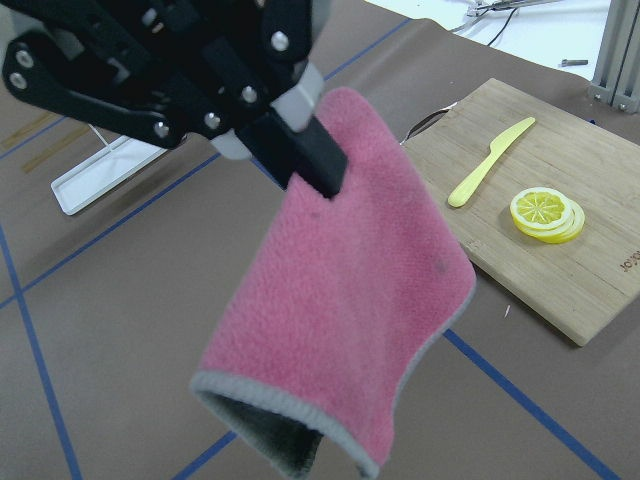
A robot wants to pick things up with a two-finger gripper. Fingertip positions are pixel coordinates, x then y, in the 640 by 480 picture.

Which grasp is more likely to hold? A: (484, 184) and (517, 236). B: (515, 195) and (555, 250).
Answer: B

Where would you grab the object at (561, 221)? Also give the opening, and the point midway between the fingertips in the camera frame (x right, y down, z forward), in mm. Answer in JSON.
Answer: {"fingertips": [[501, 213], [591, 226]], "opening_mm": 90, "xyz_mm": [243, -20, 502]}

